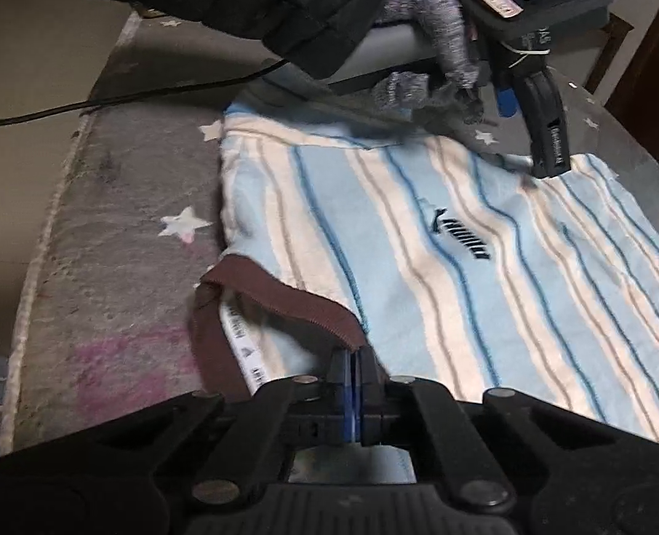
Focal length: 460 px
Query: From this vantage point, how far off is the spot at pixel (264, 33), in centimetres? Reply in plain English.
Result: Its depth is about 25 centimeters.
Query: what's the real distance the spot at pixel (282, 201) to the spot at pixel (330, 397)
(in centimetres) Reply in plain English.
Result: About 15 centimeters.
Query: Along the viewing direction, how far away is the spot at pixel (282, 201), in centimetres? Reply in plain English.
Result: Depth: 23 centimeters.
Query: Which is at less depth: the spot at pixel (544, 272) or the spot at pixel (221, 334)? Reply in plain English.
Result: The spot at pixel (221, 334) is nearer the lens.
